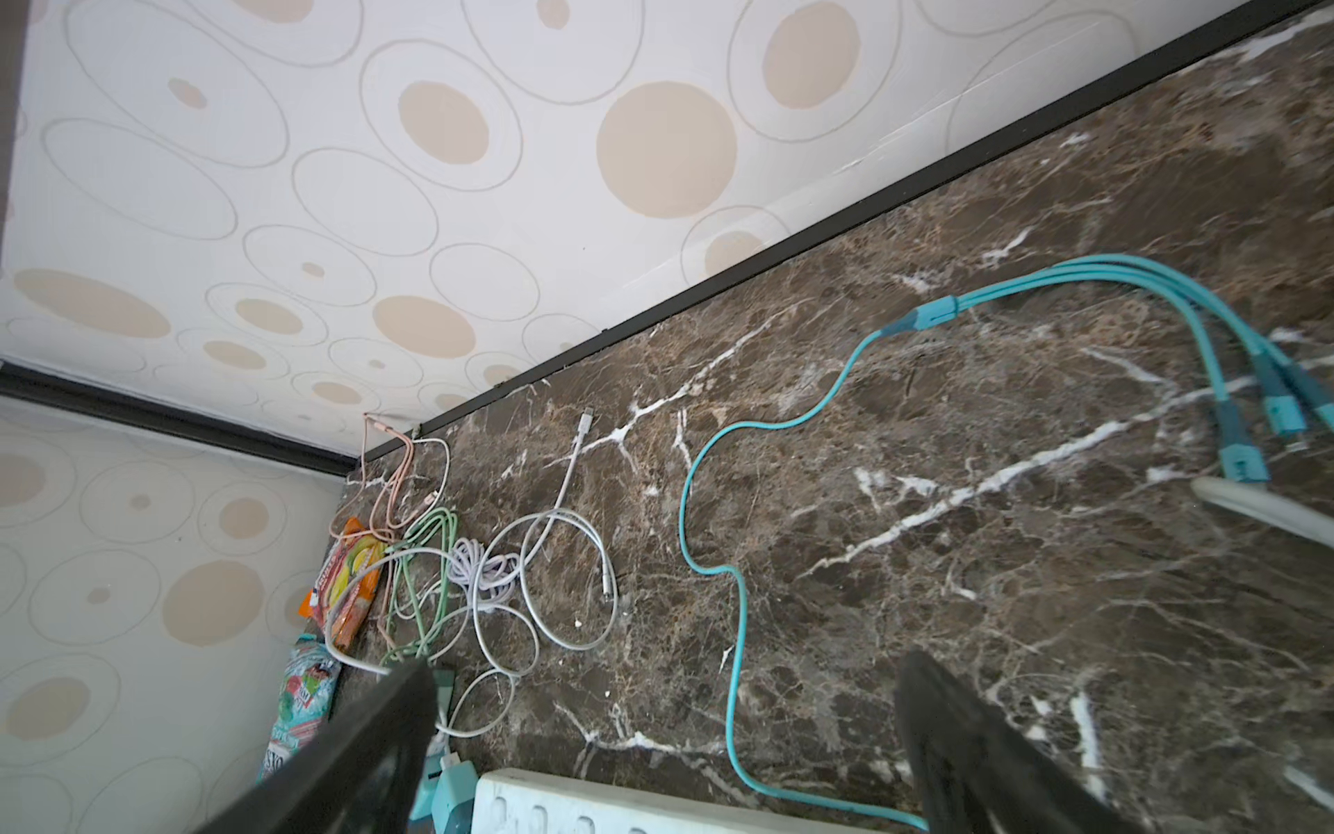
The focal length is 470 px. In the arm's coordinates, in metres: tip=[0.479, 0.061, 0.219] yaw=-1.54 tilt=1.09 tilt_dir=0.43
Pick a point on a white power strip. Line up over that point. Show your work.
White power strip: at (525, 803)
Where the gripper would land: (899, 674)
Gap right in the picture: about -0.246 m
Gap up in the picture: about -0.069 m
Picture right, in the arm's axes = (cos(yaw), sin(yaw)) = (cos(-1.54), sin(-1.54)) = (0.031, -1.000)
Picture up, in the arm's axes = (-sin(yaw), cos(yaw)) = (1.000, 0.031)
Move = gap right * picture right + gap up * picture up = -0.246 * (0.031, -1.000) + (-0.069) * (1.000, 0.031) = (-0.077, 0.244) m
Goal = tip + move = (0.479, 0.061) + (-0.077, 0.244) = (0.402, 0.305) m
Length of the move = sqrt((-0.077)^2 + 0.244^2) = 0.256 m
Already lined up (within 0.02 m)? 0.256 >= 0.02, so no
